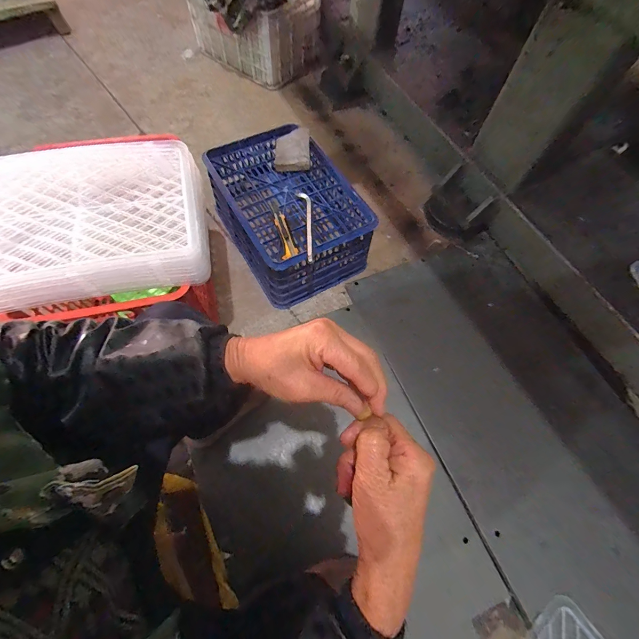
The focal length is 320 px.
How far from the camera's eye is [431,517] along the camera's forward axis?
73.2 centimetres

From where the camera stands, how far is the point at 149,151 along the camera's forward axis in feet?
2.247

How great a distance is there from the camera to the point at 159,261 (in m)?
0.573

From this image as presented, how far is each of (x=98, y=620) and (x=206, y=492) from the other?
21.80 inches

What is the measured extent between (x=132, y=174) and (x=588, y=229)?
117.9 centimetres

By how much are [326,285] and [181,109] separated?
1.017 metres

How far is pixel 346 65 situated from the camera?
1258 millimetres

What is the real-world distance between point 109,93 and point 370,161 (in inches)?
41.13

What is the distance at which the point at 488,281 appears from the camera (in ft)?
3.295

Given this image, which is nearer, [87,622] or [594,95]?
[87,622]

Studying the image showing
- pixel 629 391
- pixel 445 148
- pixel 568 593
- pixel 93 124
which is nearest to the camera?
pixel 568 593

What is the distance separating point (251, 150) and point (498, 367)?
93.0cm

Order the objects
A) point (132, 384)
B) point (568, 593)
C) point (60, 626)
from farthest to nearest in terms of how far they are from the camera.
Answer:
point (568, 593)
point (132, 384)
point (60, 626)

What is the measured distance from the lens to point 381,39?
1.130 metres

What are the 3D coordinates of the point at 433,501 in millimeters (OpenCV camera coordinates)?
(263, 421, 745)

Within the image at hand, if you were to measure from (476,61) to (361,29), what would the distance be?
1.434ft

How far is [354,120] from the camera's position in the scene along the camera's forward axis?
1287mm

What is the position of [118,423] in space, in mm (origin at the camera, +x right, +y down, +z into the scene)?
(-184, 95, 295)

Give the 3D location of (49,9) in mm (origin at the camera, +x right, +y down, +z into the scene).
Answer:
(-1135, -1303, 1354)

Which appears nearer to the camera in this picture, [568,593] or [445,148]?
[568,593]

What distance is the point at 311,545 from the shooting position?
67.5 centimetres

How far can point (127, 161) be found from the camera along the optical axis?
675mm

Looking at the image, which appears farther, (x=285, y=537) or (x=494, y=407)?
(x=494, y=407)
